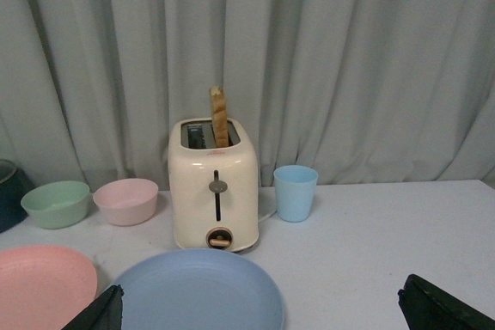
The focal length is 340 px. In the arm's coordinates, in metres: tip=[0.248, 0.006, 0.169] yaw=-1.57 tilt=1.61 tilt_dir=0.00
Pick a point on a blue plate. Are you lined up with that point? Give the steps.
Blue plate: at (196, 319)
Where the gripper would land if it went straight down: below the image
Gap right in the image ≈ -0.046 m
Gap up in the image ≈ 0.237 m
Image right, in the arm's axes = (cos(yaw), sin(yaw)) = (cos(-1.57), sin(-1.57)) = (0.001, -1.000)
Image up, in the arm's axes = (-sin(yaw), cos(yaw)) = (1.000, 0.001)
Move = gap right × image right + gap up × image up = -0.046 × (0.001, -1.000) + 0.237 × (1.000, 0.001) = (0.237, 0.046) m
New position = tip + move = (0.248, 0.006) + (0.237, 0.046) = (0.485, 0.052) m
Distance to move = √(0.237² + 0.046²) = 0.241 m
Lined up (within 0.02 m)? 0.241 ≥ 0.02, so no
